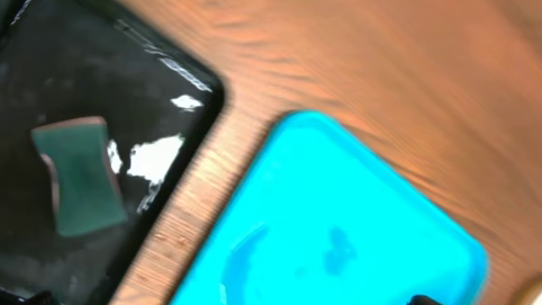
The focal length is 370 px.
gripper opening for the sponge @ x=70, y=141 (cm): 4.9
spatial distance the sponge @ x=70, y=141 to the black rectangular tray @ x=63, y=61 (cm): 6.9
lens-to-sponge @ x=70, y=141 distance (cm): 31.3
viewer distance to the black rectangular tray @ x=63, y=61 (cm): 31.2
